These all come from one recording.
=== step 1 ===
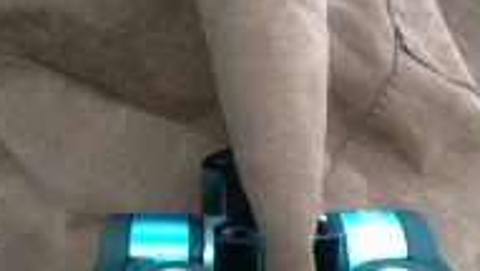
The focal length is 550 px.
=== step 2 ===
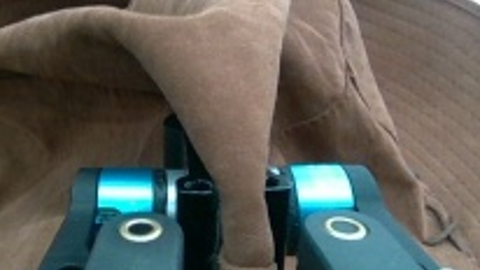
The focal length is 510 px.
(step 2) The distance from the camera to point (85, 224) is 0.080m.
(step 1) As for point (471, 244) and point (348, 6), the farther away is point (348, 6).
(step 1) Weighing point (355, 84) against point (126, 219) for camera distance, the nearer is point (126, 219).
